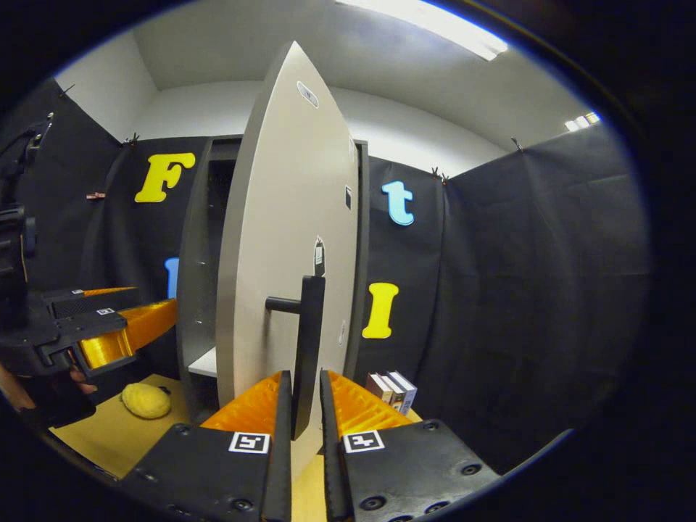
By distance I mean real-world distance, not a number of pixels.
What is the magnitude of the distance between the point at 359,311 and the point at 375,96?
2082mm

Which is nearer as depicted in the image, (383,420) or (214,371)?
(383,420)

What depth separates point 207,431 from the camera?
0.168 ft

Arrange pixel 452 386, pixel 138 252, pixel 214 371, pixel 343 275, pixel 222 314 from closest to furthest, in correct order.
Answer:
1. pixel 222 314
2. pixel 343 275
3. pixel 214 371
4. pixel 138 252
5. pixel 452 386

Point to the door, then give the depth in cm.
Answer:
(280,239), 15.5 cm

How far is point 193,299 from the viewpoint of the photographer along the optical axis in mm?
429

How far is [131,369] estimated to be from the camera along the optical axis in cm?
62.6

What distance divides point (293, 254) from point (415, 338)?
105.2 centimetres

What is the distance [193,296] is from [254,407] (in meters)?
0.463

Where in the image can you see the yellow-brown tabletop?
[91, 435]

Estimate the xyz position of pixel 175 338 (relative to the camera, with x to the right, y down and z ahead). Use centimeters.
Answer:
(-70.3, 37.6, 72.2)

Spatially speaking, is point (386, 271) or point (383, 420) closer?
point (383, 420)

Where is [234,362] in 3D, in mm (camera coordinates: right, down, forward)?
(-59, 63, 103)

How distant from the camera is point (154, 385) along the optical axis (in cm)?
57.2

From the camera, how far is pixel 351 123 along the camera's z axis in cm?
138.7

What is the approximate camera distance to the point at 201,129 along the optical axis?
0.978 meters

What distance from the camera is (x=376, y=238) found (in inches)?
41.94

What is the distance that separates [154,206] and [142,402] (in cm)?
87.7

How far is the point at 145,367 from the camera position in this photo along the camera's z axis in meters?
0.660
